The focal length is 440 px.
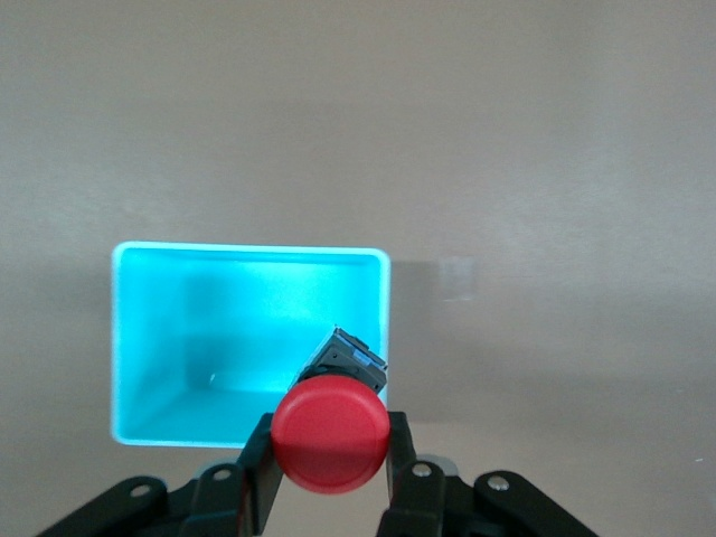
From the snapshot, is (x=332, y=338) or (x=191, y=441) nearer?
(x=332, y=338)

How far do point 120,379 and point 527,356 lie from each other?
0.821 feet

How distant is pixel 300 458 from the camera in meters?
0.135

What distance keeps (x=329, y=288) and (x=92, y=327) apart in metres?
0.166

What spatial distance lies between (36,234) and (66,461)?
0.159m

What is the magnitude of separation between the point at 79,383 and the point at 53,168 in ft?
0.486

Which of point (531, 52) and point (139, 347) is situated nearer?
point (139, 347)

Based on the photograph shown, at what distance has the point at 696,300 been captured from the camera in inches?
11.54

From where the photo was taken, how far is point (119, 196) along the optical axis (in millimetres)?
292

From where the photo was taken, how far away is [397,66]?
28.8 cm

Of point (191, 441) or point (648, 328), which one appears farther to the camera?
point (648, 328)

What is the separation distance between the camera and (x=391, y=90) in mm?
288

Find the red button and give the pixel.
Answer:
(331, 434)

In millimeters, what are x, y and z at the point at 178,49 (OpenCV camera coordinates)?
(-123, -150, 288)

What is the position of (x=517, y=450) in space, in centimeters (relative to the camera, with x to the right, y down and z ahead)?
(10.8, 12.2, 29.7)

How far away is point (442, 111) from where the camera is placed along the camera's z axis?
289 millimetres

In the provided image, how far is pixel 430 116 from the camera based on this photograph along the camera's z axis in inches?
11.38

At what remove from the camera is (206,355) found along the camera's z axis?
29.4 cm
